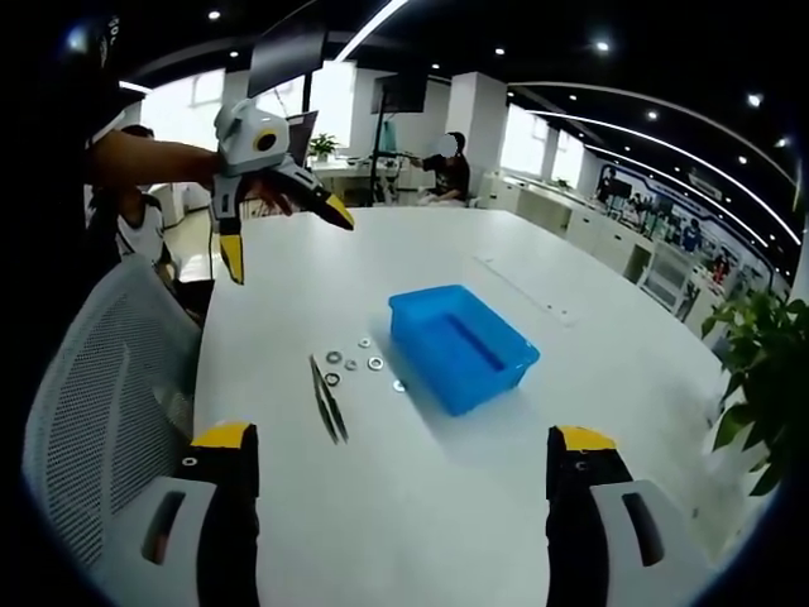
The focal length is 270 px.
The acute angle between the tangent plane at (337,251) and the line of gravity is 90°.
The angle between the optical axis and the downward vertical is 56°.
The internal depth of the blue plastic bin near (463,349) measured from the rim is 5.2 cm.
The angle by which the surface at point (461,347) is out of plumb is 90°.
